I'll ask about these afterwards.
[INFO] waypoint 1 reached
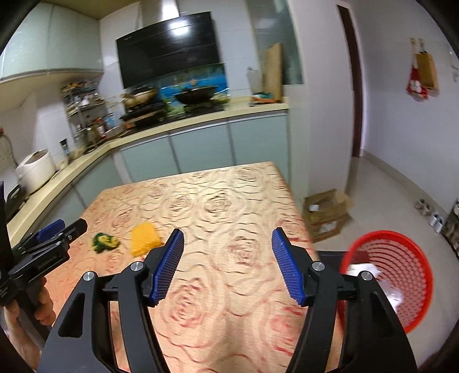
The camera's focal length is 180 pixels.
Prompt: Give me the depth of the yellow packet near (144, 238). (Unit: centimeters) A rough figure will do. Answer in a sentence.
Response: The depth at the yellow packet near (144, 238) is 30 cm.

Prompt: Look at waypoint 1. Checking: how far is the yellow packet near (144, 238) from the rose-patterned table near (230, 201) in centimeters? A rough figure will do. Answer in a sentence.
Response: The distance separating the yellow packet near (144, 238) and the rose-patterned table near (230, 201) is roughly 20 cm.

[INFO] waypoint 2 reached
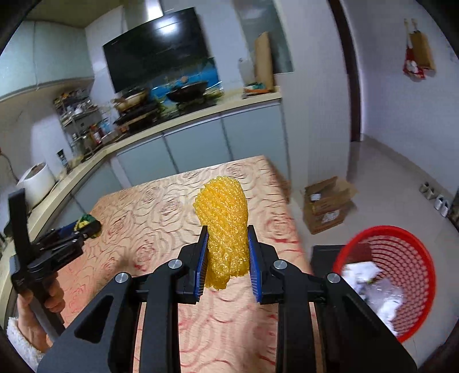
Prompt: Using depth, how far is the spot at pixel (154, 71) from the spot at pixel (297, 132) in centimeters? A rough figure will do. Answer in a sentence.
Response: In the real scene, the spot at pixel (154, 71) and the spot at pixel (297, 132) are separated by 119 cm, point to point.

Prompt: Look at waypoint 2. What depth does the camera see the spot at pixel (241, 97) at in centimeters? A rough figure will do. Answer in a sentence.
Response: The camera is separated from the spot at pixel (241, 97) by 101 cm.

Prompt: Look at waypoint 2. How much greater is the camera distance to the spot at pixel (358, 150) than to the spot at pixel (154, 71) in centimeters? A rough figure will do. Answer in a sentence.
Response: The difference in camera distance, the spot at pixel (358, 150) minus the spot at pixel (154, 71), is 49 cm.

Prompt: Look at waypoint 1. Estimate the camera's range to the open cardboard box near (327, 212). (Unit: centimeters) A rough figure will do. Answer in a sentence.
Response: The open cardboard box near (327, 212) is at a depth of 90 cm.

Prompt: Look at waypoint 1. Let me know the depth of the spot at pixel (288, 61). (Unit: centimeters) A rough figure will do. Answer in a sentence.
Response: The spot at pixel (288, 61) sits 77 cm from the camera.

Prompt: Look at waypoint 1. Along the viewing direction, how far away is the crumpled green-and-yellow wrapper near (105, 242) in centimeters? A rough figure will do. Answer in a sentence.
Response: Seen from the camera, the crumpled green-and-yellow wrapper near (105, 242) lies at a depth of 30 cm.

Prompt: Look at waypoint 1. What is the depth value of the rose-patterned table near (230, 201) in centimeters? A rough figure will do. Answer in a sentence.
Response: The rose-patterned table near (230, 201) is at a depth of 39 cm.

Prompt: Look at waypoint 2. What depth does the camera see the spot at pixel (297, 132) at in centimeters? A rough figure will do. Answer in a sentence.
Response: The camera sees the spot at pixel (297, 132) at a depth of 89 cm.

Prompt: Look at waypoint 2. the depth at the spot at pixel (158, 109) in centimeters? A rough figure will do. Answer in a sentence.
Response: The spot at pixel (158, 109) lies at roughly 137 cm from the camera.

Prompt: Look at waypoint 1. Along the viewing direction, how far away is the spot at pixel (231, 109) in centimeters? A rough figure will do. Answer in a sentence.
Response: The spot at pixel (231, 109) lies at roughly 98 cm from the camera.

